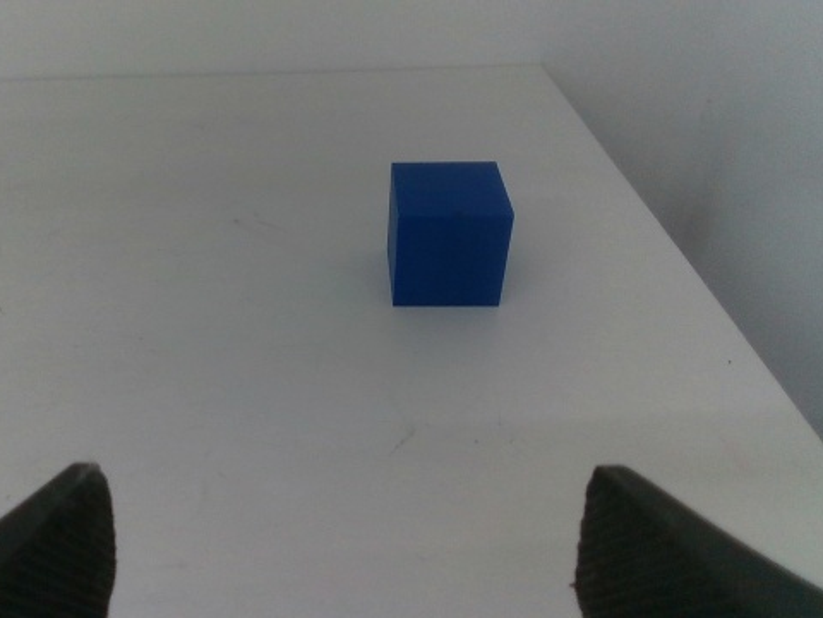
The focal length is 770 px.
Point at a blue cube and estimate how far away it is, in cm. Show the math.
Position in the image: (451, 213)
Opposite edges: (450, 163), (450, 304)
Apparent size = 304 − 163 = 141 px
Real size ≈ 6.8 cm
Depth = focal length × real size / apparent size = 770 × 6.8 / 141 = 37.1 cm
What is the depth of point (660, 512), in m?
0.098
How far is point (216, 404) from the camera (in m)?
0.323
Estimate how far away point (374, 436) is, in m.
0.307
